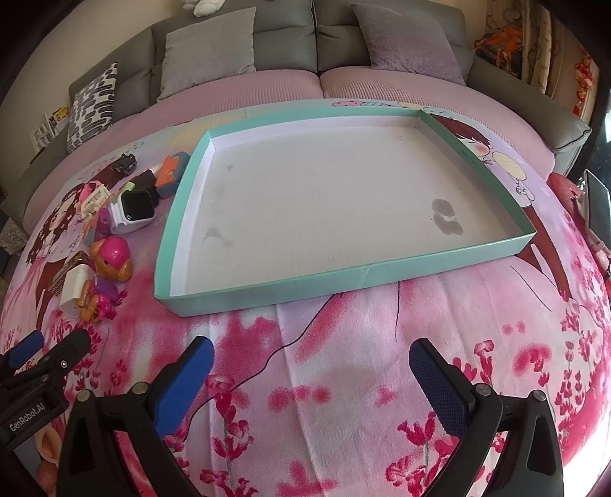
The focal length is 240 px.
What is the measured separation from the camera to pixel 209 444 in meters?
0.09

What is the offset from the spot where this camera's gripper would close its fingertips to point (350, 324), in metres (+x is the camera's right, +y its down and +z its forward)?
(0.023, -0.005, 0.005)

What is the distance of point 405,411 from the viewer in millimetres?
101

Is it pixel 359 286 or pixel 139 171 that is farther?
pixel 139 171

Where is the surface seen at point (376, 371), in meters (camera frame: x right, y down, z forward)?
(0.036, 0.055, 0.117)

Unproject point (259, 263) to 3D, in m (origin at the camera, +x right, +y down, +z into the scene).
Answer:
(-0.034, -0.004, 0.159)

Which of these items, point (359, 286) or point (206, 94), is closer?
point (359, 286)

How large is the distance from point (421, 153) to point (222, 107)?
1.393 feet

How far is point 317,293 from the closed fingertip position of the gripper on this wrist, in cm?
2.4

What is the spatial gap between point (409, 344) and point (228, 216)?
166 mm

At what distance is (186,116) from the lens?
0.40 metres

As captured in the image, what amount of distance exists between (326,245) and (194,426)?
0.14 m

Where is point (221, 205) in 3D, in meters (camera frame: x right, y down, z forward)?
(-0.079, -0.057, 0.194)

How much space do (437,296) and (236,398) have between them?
137 millimetres

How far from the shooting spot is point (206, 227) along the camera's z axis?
182 mm

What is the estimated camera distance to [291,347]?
12.8 centimetres

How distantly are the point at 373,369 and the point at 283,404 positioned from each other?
52 millimetres

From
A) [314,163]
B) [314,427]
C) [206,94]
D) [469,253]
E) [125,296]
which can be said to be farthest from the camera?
[206,94]

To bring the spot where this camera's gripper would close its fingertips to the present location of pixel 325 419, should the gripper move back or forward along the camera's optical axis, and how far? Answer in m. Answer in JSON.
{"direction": "back", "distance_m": 0.026}

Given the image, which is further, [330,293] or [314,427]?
[330,293]

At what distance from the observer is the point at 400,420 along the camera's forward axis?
99 mm

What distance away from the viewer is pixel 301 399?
110 millimetres

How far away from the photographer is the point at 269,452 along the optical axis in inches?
3.65

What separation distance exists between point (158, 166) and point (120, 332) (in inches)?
8.76

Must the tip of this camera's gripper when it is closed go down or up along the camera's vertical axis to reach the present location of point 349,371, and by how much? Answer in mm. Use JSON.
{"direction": "down", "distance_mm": 18}

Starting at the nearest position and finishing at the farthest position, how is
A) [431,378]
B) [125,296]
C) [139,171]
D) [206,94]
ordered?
[431,378] < [125,296] < [139,171] < [206,94]

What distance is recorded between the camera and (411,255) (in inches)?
6.06
